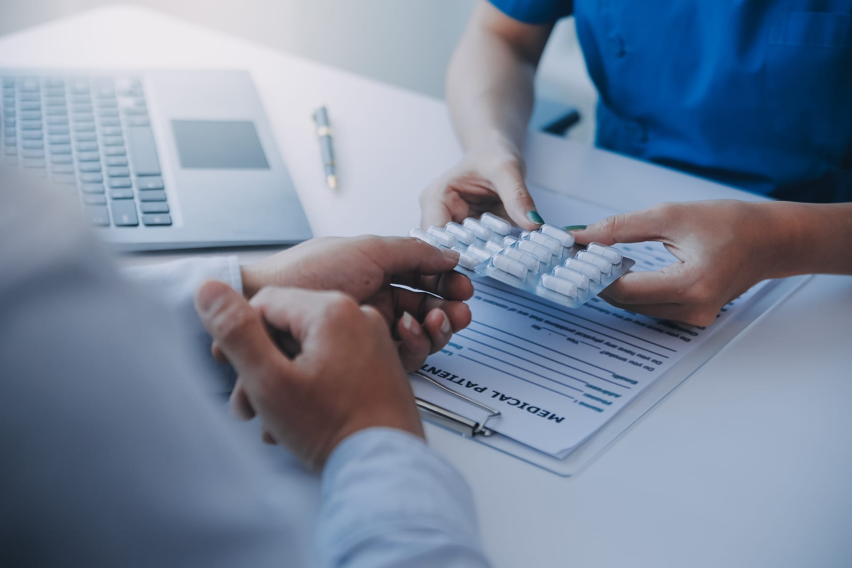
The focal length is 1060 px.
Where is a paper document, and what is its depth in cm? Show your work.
Pixel: (558, 353)
Edges: (417, 396), (765, 284)
Size in the image = sqrt((765 - 417)^2 + (396 - 284)^2) = 366 px
Physical size ≈ 24.1 cm
Distance = focal length * physical size / size in the image = 1060 * 24.1 / 366 = 69.8 cm
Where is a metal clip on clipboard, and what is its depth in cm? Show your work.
Pixel: (453, 416)
Edges: (416, 399), (493, 431)
Size in the image = sqrt((493 - 416)^2 + (431 - 399)^2) = 83 px
Physical size ≈ 5.1 cm
Distance = focal length * physical size / size in the image = 1060 * 5.1 / 83 = 65.1 cm
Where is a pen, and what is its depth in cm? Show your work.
Pixel: (325, 146)
Edges: (319, 107), (333, 188)
Size in the image = sqrt((333 - 319)^2 + (188 - 107)^2) = 82 px
Physical size ≈ 7.4 cm
Distance = focal length * physical size / size in the image = 1060 * 7.4 / 82 = 95.7 cm
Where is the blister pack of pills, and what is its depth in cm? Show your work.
Pixel: (531, 257)
Edges: (410, 231), (617, 278)
Size in the image = sqrt((617 - 410)^2 + (278 - 231)^2) = 212 px
Physical size ≈ 14.5 cm
Distance = focal length * physical size / size in the image = 1060 * 14.5 / 212 = 72.5 cm
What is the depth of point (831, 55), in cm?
89.8
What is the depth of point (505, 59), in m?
1.09
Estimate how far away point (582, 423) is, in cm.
64.4
